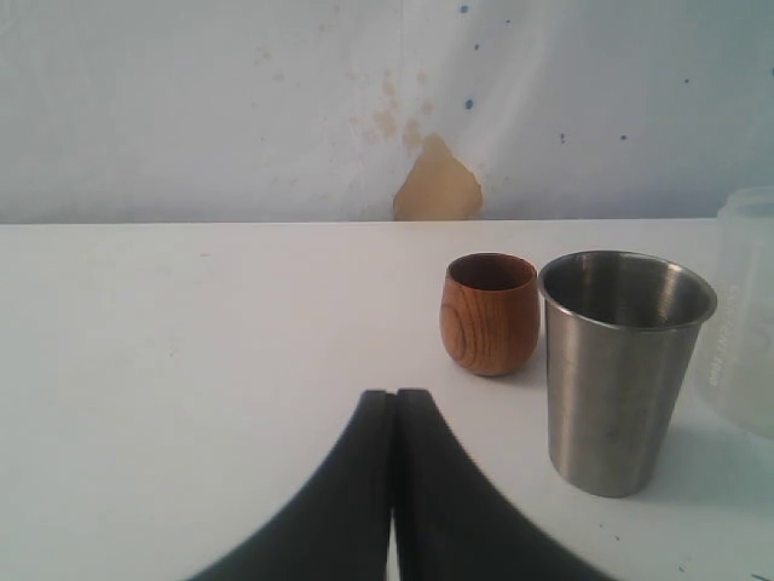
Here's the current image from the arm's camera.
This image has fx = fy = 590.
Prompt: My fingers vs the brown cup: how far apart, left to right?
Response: Right: 7.0 cm.

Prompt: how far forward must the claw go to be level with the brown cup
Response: 26.7 cm.

